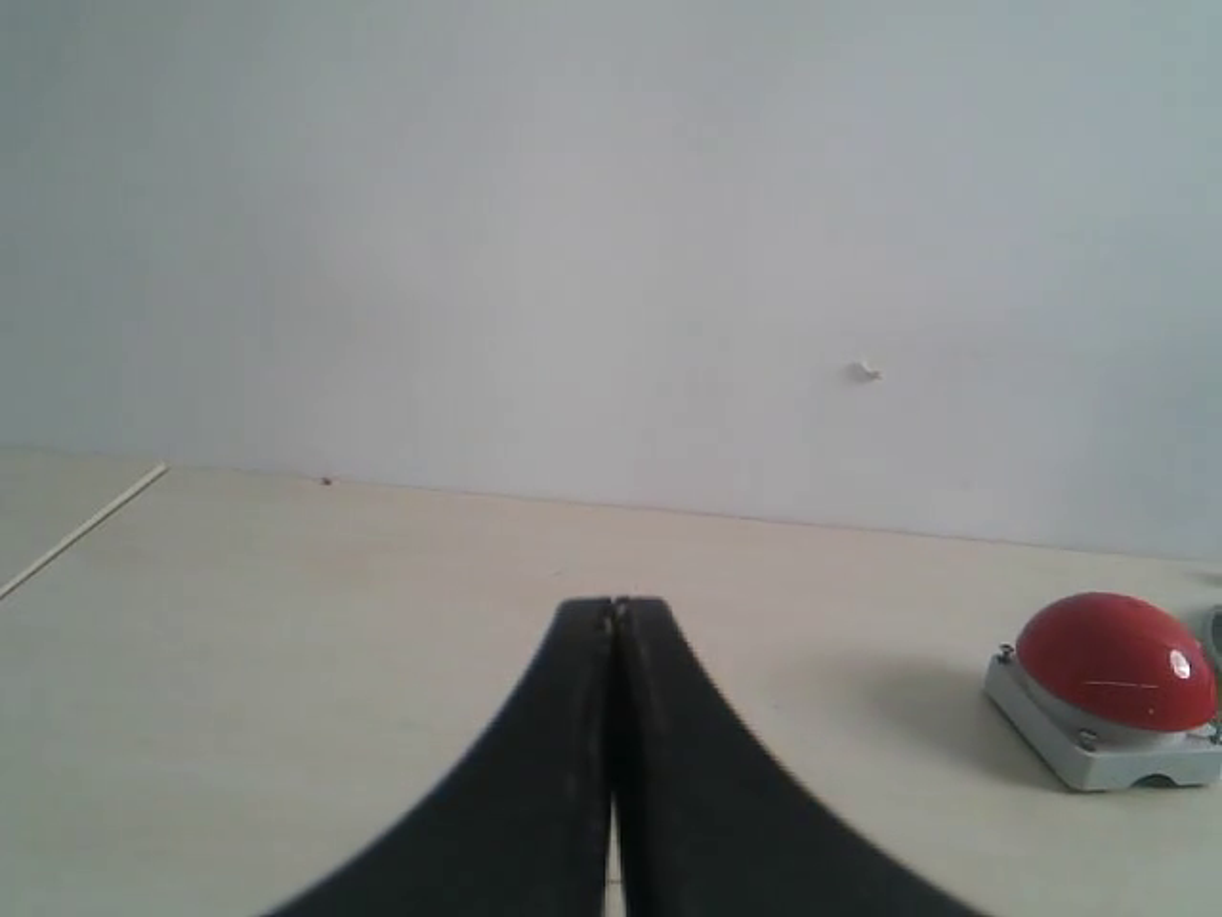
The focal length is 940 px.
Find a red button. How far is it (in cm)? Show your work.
Pixel: (1110, 654)
Edge pixels: (1099, 715), (1148, 605)
Apparent size = sqrt((1148 - 1099)**2 + (715 - 605)**2) = 120 px
Physical size ~ 6.0 cm
Distance = focal length * physical size / apparent size = 940 * 6.0 / 120 = 47.0 cm
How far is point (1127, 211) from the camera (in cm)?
60.6
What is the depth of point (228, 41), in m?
0.601
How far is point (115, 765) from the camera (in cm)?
42.2
